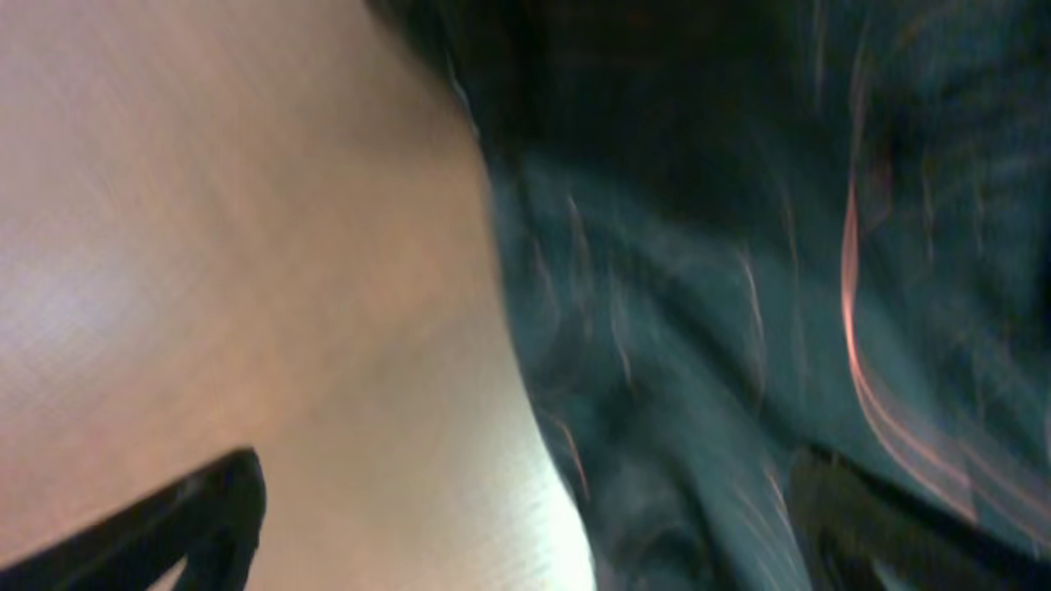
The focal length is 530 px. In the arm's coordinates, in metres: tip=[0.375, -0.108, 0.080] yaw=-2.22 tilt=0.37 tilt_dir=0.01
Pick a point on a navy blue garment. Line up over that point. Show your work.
Navy blue garment: pixel (767, 158)
Going straight down, the gripper lands at: (583, 363)
Offset right in the picture ≈ 0.054 m
Offset up in the picture ≈ 0.066 m
Picture right, in the arm's axes = (cos(yaw), sin(yaw)) = (cos(-2.22), sin(-2.22)) = (-0.605, -0.797)
Picture up, in the arm's axes = (-sin(yaw), cos(yaw)) = (0.797, -0.605)
Move = offset right * picture right + offset up * picture up = 0.054 * (-0.605, -0.797) + 0.066 * (0.797, -0.605) = (0.020, -0.083) m
New position = tip + move = (0.375, -0.108) + (0.020, -0.083) = (0.395, -0.191) m
Distance to move = sqrt(0.020^2 + (-0.083)^2) = 0.085 m
Lined up before moving (within 0.02 m)? 0.085 >= 0.02, so no
